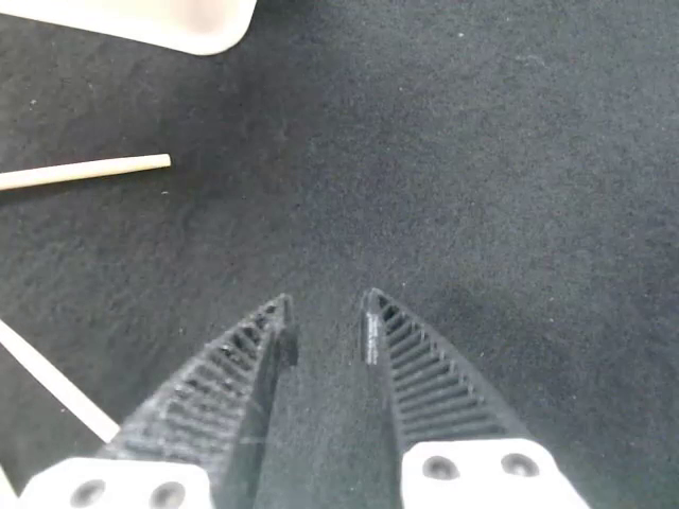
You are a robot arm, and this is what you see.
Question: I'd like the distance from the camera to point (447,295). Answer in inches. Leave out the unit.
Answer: 6.9

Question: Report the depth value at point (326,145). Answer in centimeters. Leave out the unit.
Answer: 18.9

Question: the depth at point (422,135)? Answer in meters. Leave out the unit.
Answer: 0.189

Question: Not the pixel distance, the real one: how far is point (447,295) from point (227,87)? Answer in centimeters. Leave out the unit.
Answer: 11.9

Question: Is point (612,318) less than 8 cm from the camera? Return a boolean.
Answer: false

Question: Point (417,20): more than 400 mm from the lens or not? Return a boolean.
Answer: false

